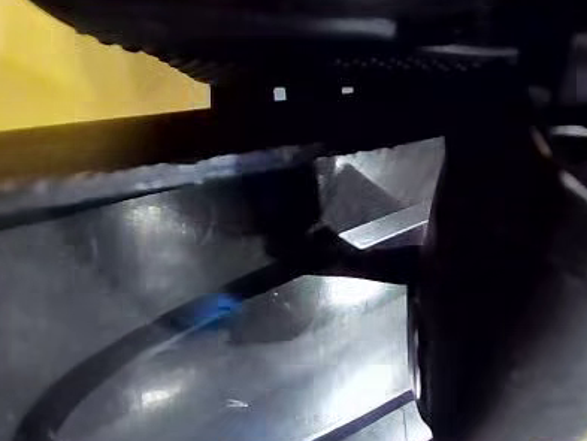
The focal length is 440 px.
depth reading for the surface at column 17, row 275 (cm) ... 10.3
more distant of the surface at column 53, row 435 / the surface at column 182, row 126 ... surface at column 53, row 435
estimated 3D distance, the surface at column 48, row 244 to the surface at column 182, row 126 (cm) ... 5.0
the surface at column 54, row 401/the surface at column 48, row 244 closer to camera ... surface at column 48, row 244
the surface at column 129, row 275–the surface at column 17, row 275 distance (cm) ... 2.3
distance between the surface at column 36, row 314 and the surface at column 53, row 435 (cm) ... 4.1
depth reading for the surface at column 36, row 314 (cm) ... 11.2
